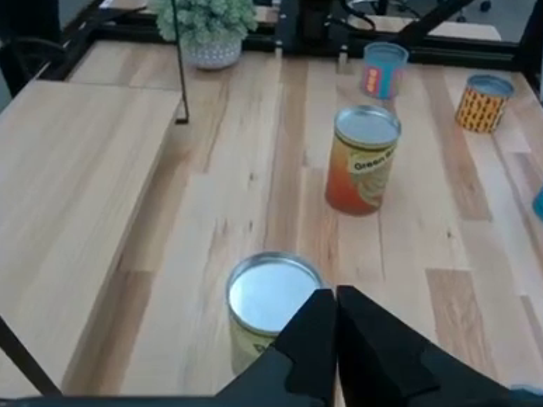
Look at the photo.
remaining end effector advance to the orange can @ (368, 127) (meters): 0.36
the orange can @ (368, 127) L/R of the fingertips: right
